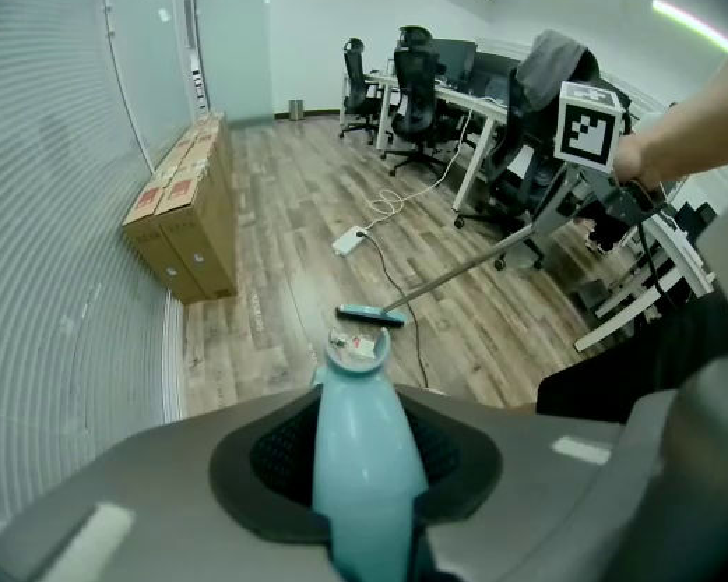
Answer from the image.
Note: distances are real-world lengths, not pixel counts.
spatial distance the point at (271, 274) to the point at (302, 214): 49 centimeters
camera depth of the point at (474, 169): 119 centimeters
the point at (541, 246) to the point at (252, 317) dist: 201 centimeters
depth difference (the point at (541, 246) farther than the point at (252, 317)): 61 centimeters
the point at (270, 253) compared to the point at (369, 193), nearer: the point at (270, 253)
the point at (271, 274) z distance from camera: 92 centimeters
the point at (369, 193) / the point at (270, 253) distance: 86 centimeters
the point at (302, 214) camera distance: 121 centimeters
